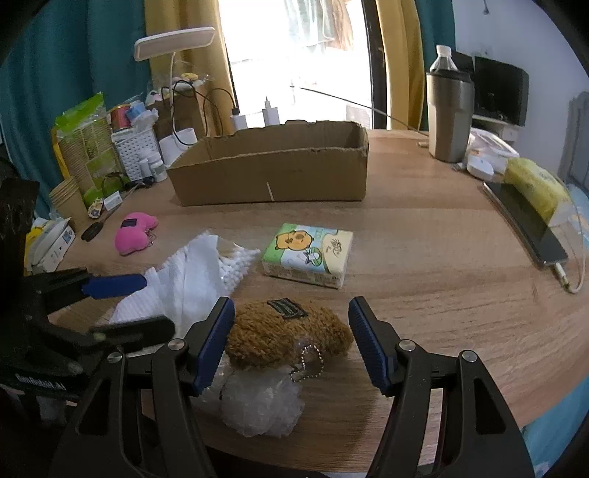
closer to viewer the white basket seen at [134, 150] vs the brown plush seen at [286, 332]: The brown plush
the spot at pixel [228, 237] camera range: 24 centimeters
the steel tumbler seen at [449, 113] depth (from camera): 26 centimeters
estimated depth of the tissue pack seen at [309, 255]: 17 centimeters
camera range to the open cardboard box seen at [272, 169]: 24 centimeters
